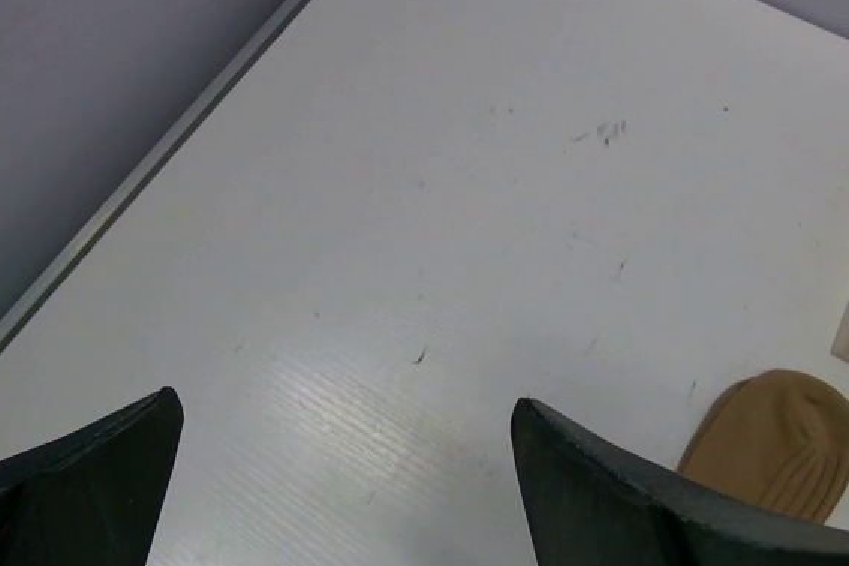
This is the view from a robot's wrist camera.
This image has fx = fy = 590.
How far the fingers are from the tan sock, in cm?
=> about 30.5 cm
